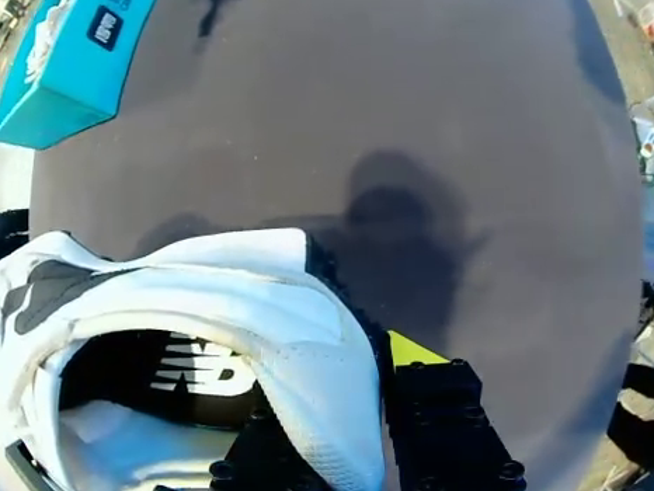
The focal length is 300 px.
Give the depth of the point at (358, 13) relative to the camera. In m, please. 0.23 metres
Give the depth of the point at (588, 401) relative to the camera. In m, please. 0.21 metres
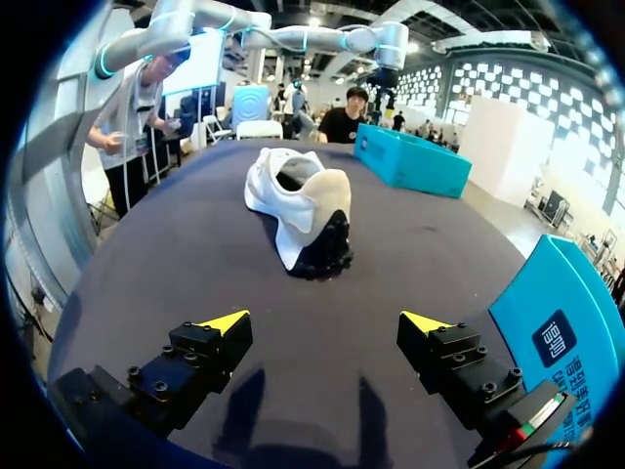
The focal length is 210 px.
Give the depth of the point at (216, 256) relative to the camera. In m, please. 0.25 metres
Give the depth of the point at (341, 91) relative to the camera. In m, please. 5.41 metres
